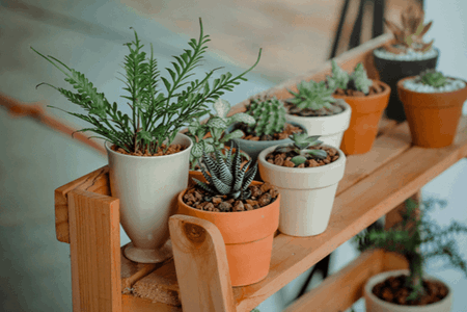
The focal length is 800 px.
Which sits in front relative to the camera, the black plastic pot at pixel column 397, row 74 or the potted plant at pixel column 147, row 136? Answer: the potted plant
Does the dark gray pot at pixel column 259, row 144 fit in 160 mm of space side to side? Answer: yes
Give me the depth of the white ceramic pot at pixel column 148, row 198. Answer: 887 mm
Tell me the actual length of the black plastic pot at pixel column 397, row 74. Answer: 143 mm
